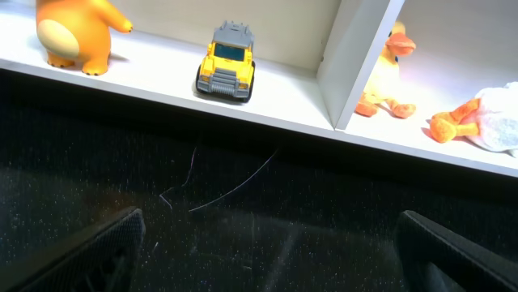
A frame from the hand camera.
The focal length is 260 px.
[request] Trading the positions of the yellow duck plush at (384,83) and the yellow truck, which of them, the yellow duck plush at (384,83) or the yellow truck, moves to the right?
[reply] the yellow truck
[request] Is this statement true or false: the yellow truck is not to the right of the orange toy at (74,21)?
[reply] false
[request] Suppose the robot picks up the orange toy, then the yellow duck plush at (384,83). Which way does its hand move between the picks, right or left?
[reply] right
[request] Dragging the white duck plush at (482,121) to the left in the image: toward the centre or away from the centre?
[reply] toward the centre
